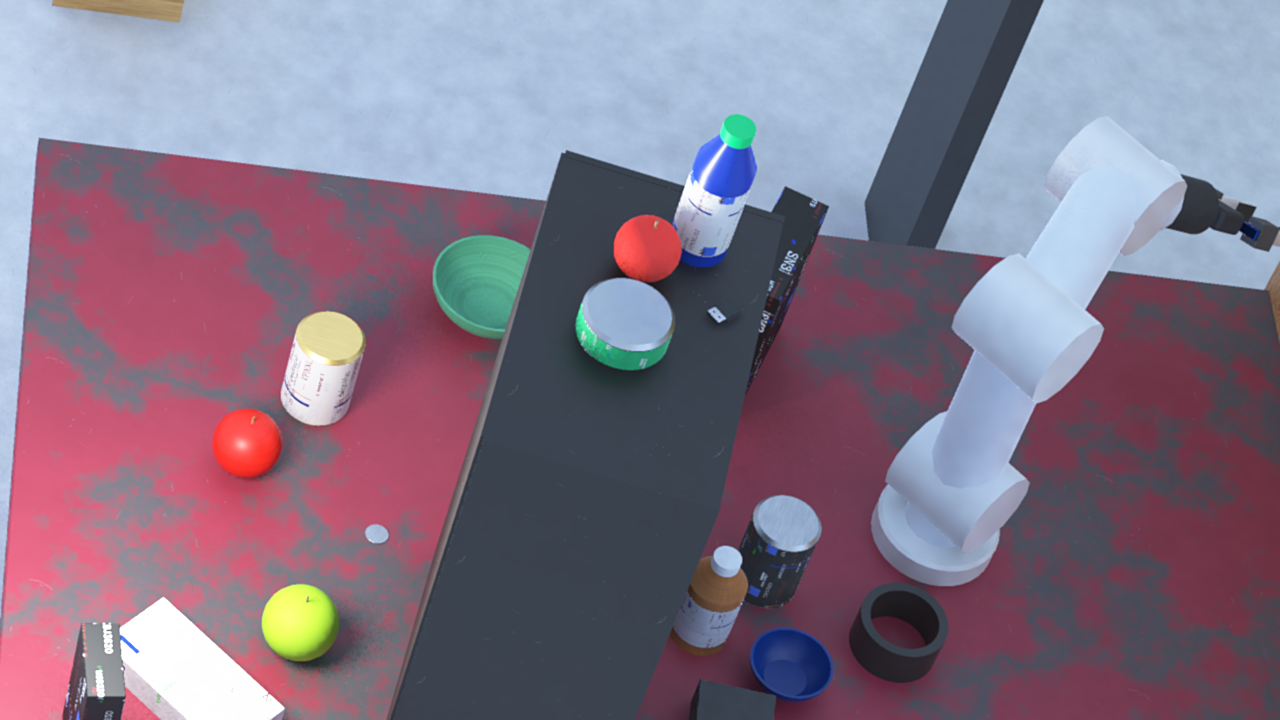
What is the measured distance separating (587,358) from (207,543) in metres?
0.702

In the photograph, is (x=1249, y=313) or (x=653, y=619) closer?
(x=653, y=619)

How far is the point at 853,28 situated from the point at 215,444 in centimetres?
193.3

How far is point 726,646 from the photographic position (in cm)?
396.2

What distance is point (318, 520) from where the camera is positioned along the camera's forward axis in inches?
155.26

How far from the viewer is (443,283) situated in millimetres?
4172

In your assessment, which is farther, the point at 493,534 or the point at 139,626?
the point at 139,626

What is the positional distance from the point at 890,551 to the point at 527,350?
0.852 metres

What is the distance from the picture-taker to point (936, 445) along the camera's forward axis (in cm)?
399.7

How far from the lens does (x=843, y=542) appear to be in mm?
4090

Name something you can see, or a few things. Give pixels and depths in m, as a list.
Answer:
- bowl [480,282]: 4.204 m

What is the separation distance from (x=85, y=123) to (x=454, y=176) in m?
0.511

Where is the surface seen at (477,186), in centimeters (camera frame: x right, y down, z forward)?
(-22.5, -24.0, 522.2)

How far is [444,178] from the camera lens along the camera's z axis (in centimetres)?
521.8

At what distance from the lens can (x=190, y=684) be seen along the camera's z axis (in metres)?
3.728

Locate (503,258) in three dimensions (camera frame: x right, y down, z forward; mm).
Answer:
(-152, -113, 4208)

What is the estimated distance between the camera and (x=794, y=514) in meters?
3.954
